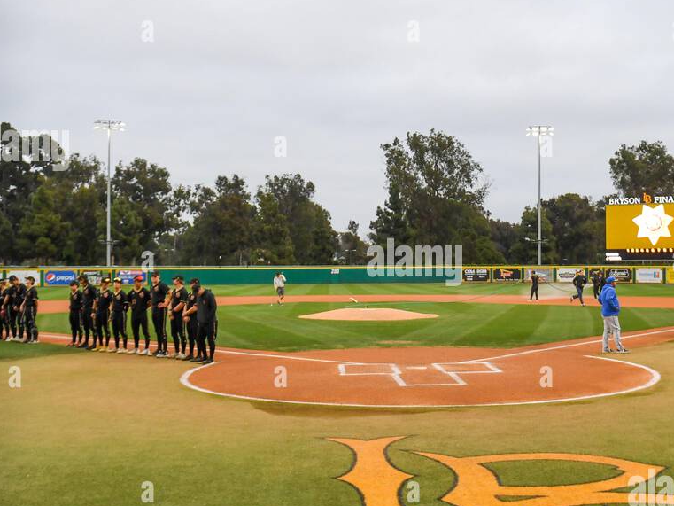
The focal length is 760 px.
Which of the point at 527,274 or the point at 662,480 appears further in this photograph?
the point at 527,274

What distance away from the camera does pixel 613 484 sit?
24.4 ft

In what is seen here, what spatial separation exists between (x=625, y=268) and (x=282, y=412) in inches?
2129

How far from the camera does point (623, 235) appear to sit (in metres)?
54.8

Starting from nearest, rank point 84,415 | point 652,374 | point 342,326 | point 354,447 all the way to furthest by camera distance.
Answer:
point 354,447 → point 84,415 → point 652,374 → point 342,326

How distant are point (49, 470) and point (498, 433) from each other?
5493mm

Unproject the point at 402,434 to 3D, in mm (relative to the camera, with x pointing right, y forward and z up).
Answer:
(887, 10196, -2464)

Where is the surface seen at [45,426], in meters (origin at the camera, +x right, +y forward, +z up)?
(-4.10, 11.13, -2.47)

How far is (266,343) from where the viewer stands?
23535 millimetres

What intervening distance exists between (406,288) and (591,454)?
1985 inches

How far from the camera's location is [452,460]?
8.69m

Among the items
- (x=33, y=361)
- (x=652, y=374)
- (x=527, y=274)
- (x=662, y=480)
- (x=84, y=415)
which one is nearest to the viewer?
(x=662, y=480)

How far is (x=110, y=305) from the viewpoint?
22402 millimetres

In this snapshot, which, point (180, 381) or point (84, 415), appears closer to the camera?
point (84, 415)

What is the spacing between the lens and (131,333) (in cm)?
2691

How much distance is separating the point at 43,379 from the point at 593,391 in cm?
1099

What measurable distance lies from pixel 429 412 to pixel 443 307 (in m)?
26.5

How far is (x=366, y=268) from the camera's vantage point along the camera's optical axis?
68.2 meters

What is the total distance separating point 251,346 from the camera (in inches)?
906

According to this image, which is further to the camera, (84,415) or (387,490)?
(84,415)

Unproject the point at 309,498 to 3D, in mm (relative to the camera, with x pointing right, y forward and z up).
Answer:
(-265, 7313, -2374)

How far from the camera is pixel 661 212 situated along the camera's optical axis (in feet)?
179

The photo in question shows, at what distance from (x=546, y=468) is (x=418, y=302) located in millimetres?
34380
